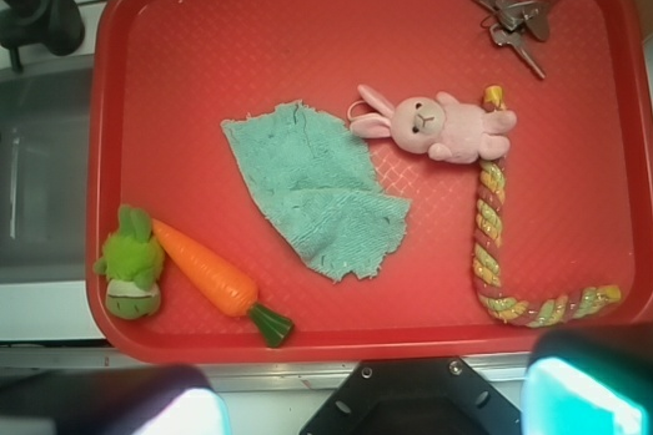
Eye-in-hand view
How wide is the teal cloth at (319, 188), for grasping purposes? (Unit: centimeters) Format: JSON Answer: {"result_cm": 8.7}
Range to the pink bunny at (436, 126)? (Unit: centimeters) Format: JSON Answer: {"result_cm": 26.7}
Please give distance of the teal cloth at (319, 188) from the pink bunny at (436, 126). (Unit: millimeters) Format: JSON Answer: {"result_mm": 91}
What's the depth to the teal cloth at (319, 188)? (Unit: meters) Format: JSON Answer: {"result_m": 0.290}
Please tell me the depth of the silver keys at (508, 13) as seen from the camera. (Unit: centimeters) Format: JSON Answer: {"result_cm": 30.5}
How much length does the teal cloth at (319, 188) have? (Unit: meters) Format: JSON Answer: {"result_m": 0.141}
